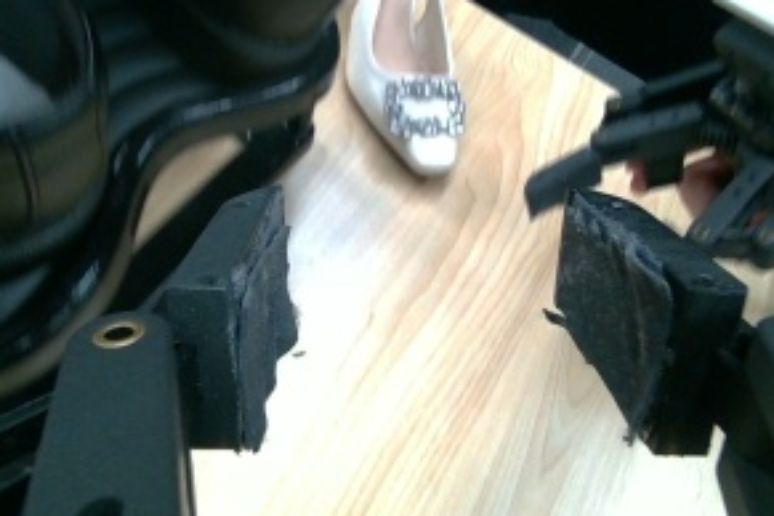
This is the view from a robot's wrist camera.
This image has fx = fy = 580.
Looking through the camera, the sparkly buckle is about 40 centimeters away.
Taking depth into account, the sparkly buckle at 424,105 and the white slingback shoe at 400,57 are 6 centimeters apart.
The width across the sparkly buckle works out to 6 centimeters.
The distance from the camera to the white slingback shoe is 44 centimeters.
